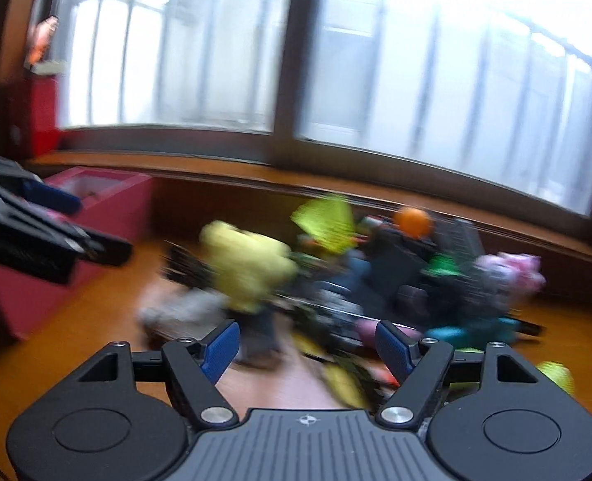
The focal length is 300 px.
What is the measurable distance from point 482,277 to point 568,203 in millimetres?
555

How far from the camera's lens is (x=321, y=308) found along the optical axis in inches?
11.90

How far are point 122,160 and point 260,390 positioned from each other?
1.487ft

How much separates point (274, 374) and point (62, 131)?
0.743 metres

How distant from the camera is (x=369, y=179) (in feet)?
1.598

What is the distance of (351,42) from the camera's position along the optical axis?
1.686ft

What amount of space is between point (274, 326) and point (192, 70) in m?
0.586

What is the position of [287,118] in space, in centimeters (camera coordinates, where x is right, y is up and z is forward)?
(-1.4, 19.5, 46.5)

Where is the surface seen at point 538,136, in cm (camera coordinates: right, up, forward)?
(55.5, 24.9, 51.7)

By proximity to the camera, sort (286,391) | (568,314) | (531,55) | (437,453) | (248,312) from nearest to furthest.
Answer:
(437,453), (286,391), (248,312), (568,314), (531,55)

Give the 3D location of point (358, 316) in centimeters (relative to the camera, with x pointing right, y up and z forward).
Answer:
(6.2, -7.5, 29.5)

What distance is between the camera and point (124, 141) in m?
0.553

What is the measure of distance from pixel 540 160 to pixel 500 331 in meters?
0.531

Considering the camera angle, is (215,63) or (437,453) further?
(215,63)

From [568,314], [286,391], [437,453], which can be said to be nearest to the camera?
[437,453]

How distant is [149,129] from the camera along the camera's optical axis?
538 mm

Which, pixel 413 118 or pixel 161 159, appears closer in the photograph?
pixel 161 159

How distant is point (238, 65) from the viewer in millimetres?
566

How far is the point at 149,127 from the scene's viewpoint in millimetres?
537

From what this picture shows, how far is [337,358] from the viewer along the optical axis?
0.854 ft

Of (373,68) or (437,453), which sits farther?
(373,68)

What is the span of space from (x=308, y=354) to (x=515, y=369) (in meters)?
0.220

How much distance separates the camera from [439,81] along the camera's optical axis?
1.706 ft
